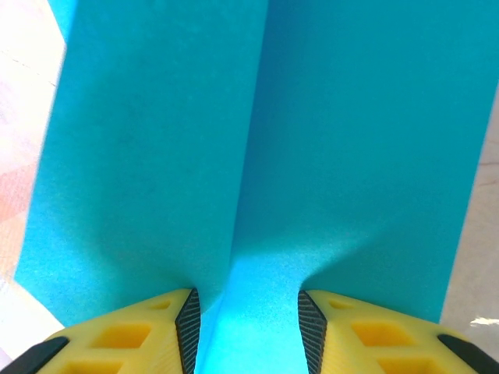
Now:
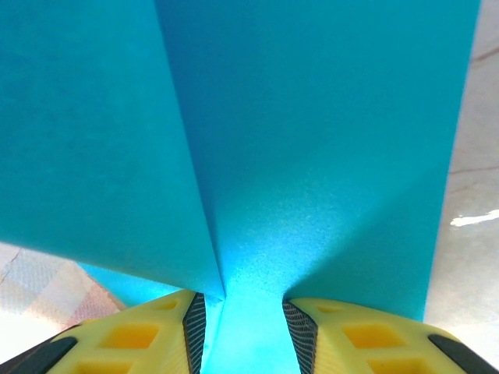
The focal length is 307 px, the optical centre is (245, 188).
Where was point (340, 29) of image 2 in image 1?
[399, 22]
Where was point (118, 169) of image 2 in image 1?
[198, 124]
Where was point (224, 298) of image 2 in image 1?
[250, 271]
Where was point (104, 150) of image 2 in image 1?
[192, 106]
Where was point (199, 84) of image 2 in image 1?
[281, 57]
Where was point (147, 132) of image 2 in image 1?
[230, 93]
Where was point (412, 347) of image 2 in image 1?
on the gripper
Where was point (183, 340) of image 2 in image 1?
on the gripper
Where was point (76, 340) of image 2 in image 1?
on the gripper
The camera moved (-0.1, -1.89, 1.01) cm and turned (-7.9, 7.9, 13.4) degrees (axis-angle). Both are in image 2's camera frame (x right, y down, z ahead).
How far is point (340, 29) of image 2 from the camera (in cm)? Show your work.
In image 1: (399, 22)
Lens distortion: small
With the camera's turn undone = (399, 22) rotated by (7.9, -7.9, -13.4) degrees = (313, -56)
Parallax in y = -56 - 29 = -85 px
Pixels from centre = -56 - 188 = -244 px
Depth = (focal length × move down - pixels from centre × move ahead) / parallax = (307 × (-1.89) - (-244) × 1.01) / (-85) = (-580.23 - (-246.44)) / (-85) = -333.79 / (-85) = 3.9 cm
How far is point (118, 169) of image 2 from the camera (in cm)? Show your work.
In image 1: (198, 124)
Lens distortion: small
With the camera's turn undone = (198, 124) rotated by (7.9, -7.9, -13.4) degrees = (131, 94)
Parallax in y = 94 - 169 = -75 px
Pixels from centre = 94 - 188 = -94 px
Depth = (focal length × move down - pixels from centre × move ahead) / parallax = (307 × (-1.89) - (-94) × 1.01) / (-75) = (-580.23 - (-94.94)) / (-75) = -485.29 / (-75) = 6.5 cm
